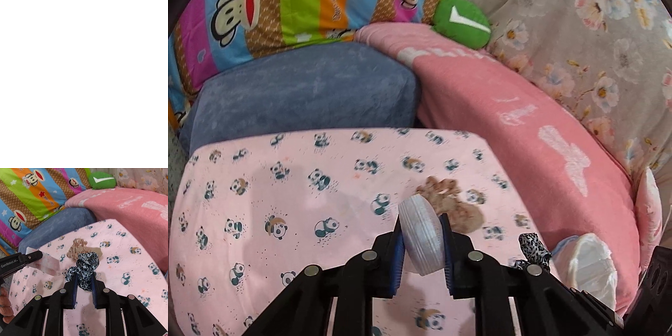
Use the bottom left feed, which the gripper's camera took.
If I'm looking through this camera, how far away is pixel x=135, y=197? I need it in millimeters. 374 mm
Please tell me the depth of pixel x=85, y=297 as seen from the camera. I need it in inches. 6.8 in
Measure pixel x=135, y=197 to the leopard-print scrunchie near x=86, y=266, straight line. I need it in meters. 0.572 m
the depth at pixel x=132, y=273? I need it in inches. 6.7 in
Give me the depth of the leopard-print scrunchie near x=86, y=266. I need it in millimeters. 112 mm
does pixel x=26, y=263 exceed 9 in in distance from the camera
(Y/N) N
